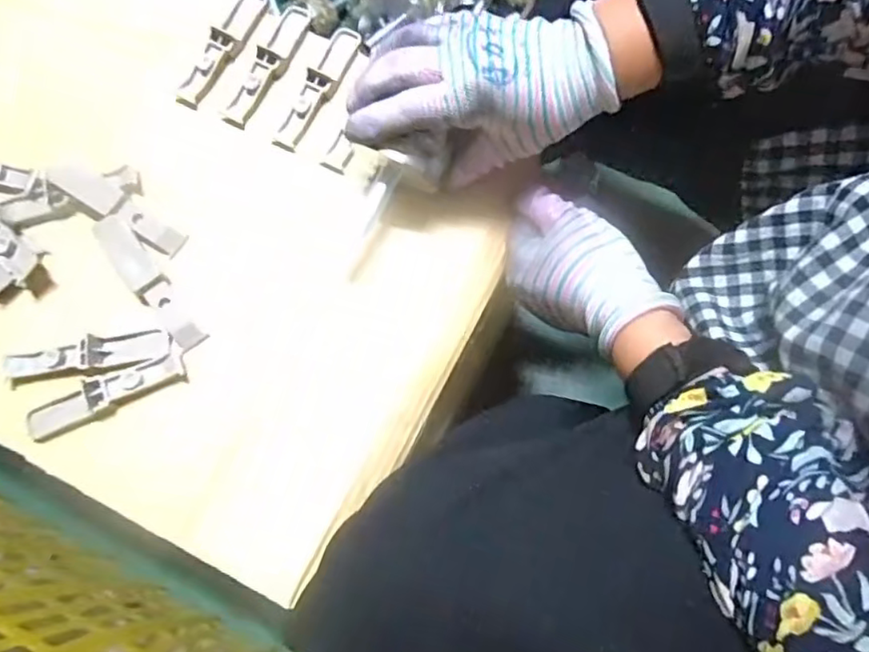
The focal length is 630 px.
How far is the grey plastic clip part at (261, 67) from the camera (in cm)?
44.5
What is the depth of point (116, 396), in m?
0.38
